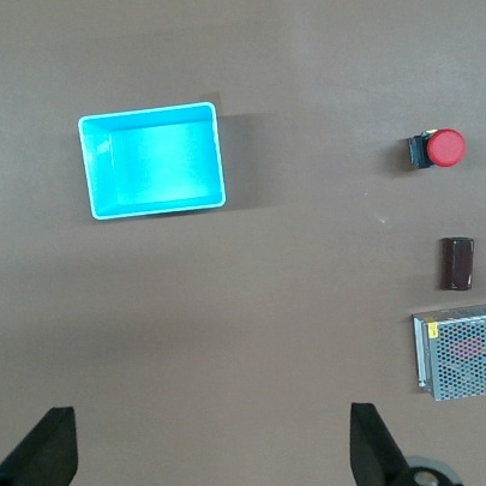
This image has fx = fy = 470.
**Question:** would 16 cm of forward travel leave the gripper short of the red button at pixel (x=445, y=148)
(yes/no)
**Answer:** yes

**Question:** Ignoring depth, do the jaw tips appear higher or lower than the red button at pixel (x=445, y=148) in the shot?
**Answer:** lower

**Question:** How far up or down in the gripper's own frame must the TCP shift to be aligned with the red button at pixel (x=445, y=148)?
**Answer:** 12.9 cm up

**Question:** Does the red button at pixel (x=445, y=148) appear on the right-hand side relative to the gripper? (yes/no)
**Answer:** yes

